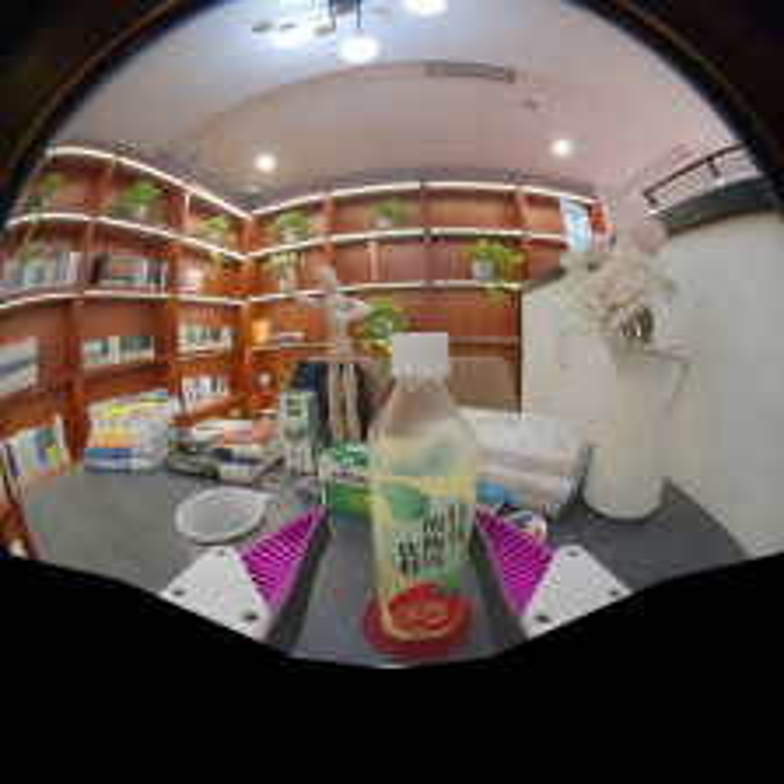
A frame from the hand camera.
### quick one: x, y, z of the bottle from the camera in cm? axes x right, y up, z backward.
(1.1, -2.4, -11.7)

